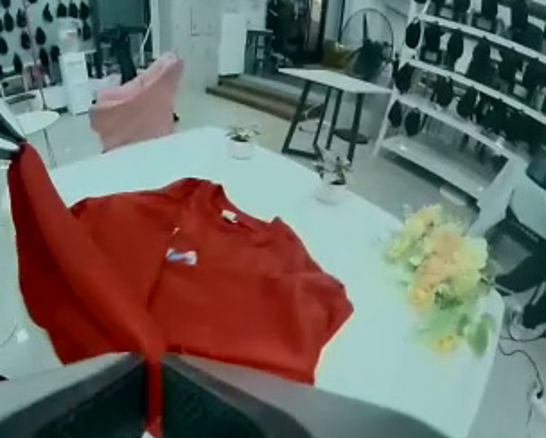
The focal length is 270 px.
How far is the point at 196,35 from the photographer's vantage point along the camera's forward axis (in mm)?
3610

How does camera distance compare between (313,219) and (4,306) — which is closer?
(313,219)

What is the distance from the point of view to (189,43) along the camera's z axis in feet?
11.809

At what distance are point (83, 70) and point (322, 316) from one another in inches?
154.72

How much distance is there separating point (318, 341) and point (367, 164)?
2793 millimetres

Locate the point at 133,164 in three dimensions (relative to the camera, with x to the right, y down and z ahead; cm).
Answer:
(-30.2, -12.8, 54.4)

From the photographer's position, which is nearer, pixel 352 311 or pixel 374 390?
pixel 374 390

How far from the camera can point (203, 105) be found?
370.7cm

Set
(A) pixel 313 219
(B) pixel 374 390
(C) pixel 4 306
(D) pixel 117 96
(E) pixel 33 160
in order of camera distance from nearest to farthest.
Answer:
1. (E) pixel 33 160
2. (B) pixel 374 390
3. (A) pixel 313 219
4. (C) pixel 4 306
5. (D) pixel 117 96

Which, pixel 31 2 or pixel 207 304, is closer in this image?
pixel 207 304

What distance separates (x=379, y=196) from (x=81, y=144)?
9.350 feet

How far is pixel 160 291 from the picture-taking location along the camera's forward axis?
0.959ft

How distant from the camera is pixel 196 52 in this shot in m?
3.774

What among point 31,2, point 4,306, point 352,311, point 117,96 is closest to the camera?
point 352,311

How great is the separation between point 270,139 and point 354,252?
264.9 centimetres

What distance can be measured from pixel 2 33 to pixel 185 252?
4348 mm

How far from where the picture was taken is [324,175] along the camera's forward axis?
0.516m

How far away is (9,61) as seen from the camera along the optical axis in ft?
7.042

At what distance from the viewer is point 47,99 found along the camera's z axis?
102.72 inches

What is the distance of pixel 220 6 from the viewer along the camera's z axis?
11.965 ft

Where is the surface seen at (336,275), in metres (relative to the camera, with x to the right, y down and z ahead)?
(0.093, 0.079, 0.410)

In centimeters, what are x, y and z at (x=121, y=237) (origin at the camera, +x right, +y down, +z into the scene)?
(-20.0, 2.6, 32.4)

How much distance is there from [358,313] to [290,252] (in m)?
0.121
